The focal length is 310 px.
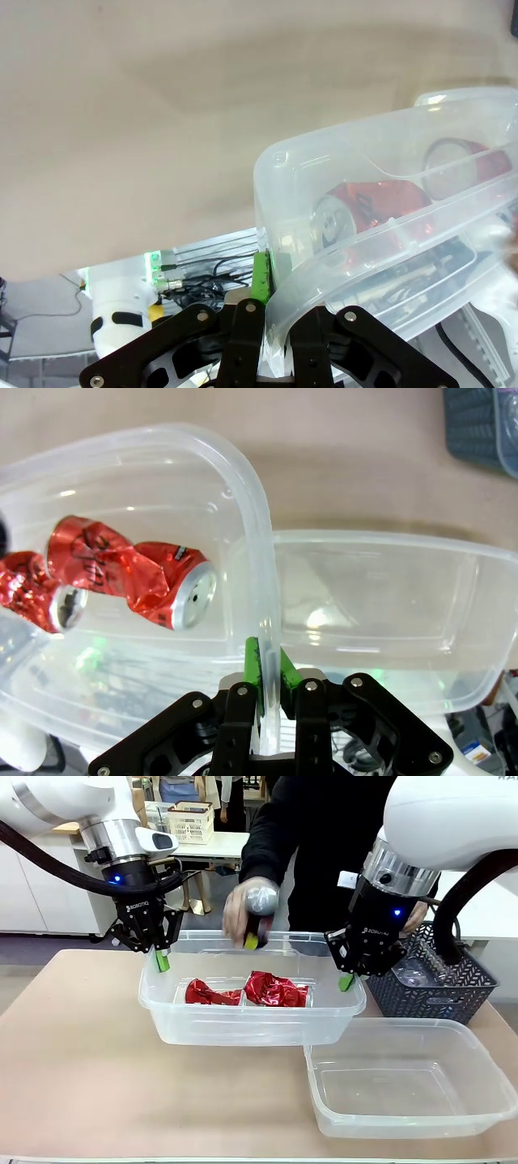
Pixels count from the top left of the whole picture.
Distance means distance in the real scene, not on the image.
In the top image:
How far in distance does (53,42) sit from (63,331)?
2833mm

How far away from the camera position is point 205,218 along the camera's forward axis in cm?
41.7

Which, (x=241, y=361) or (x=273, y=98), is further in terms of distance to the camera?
(x=273, y=98)

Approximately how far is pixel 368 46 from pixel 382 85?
0.06m

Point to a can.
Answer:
[366,208]

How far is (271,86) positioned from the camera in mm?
310

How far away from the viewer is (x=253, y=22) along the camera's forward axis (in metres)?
0.26

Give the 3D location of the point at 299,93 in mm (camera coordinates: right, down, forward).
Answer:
(45, -112, 325)

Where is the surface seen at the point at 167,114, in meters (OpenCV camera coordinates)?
(-0.094, -0.082, 0.298)

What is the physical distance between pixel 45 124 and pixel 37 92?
3.7 cm

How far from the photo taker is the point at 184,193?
0.38 metres

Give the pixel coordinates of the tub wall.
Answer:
(324, 186)

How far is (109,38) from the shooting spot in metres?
0.23

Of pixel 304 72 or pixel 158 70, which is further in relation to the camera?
pixel 304 72

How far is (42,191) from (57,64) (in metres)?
0.16

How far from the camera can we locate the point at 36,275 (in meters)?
0.40

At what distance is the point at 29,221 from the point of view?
32.5cm

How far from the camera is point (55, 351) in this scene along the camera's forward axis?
7.749 ft

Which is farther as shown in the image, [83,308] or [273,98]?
[83,308]
